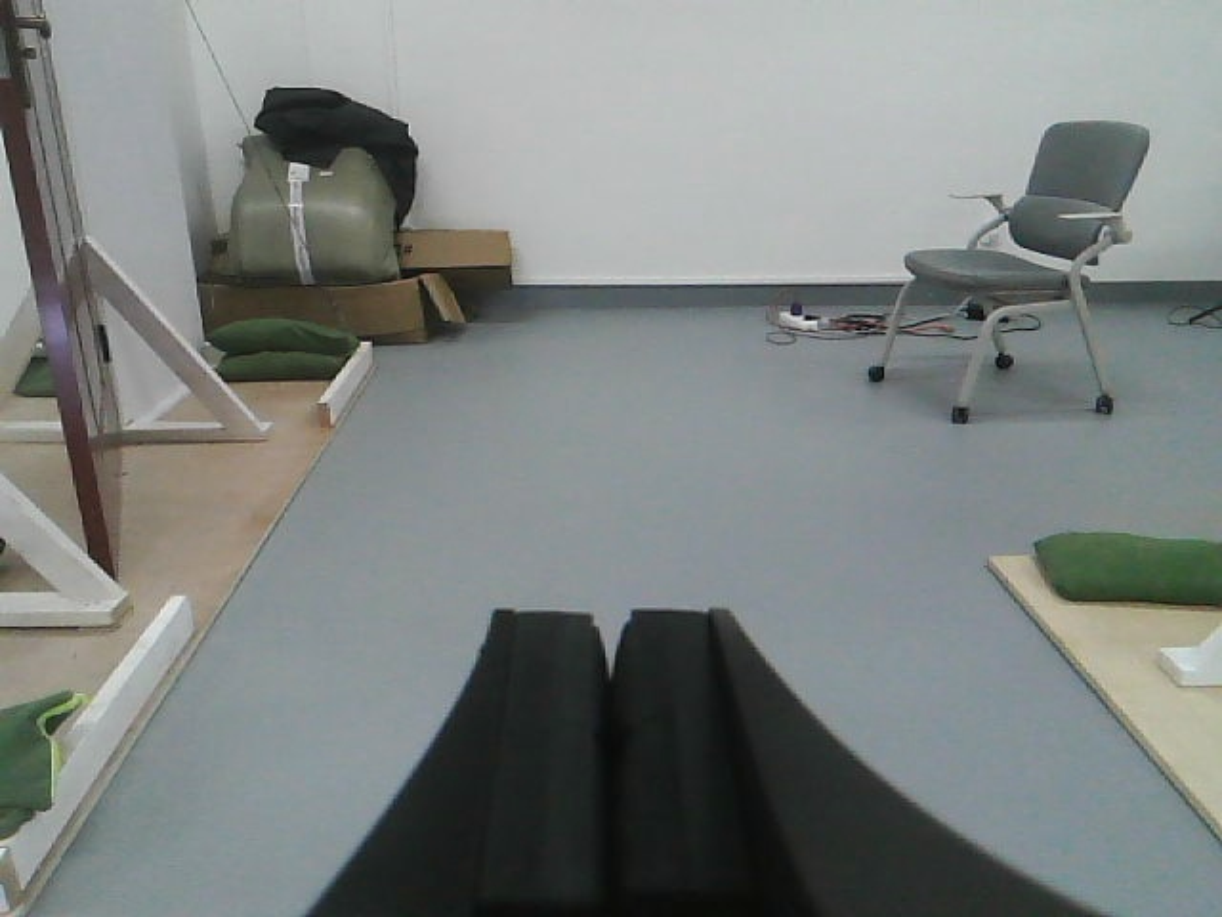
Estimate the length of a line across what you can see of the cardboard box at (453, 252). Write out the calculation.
Real span ≈ 22.9 cm
Opposite edges: (453, 230), (453, 287)
Span in pixels = 287 - 230 = 57 px
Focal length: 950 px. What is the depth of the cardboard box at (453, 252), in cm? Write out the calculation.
Depth = focal length · real span / span in pixels = 950 · 22.9 / 57 = 381.7 cm
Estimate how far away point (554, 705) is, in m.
0.106
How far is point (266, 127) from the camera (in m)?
3.572
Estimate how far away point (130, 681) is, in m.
1.497
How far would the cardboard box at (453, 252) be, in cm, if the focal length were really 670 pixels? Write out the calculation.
Depth = focal length · real span / span in pixels = 670 · 22.9 / 57 = 269.2 cm
